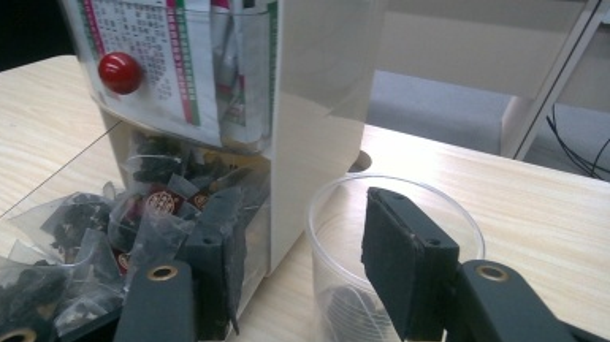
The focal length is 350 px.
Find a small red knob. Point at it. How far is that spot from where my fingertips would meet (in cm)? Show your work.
Where the fingertips would meet: pixel (300, 209), depth ~ 11.2 cm
Small red knob: pixel (121, 75), depth ~ 14.2 cm
Forward = object depth - fingertip depth = 14.2 - 11.2 = 3.0 cm
Right of the fingertips ~ -7.2 cm
Down from the fingertips ~ -5.4 cm
Distance = sqrt(forward**2 + right**2 + down**2) = sqrt(3.0**2 + (-7.2)**2 + (-5.4)**2) = 9.5 cm
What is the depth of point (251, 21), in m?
0.13
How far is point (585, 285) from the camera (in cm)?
23.0
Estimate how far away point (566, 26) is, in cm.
107.9
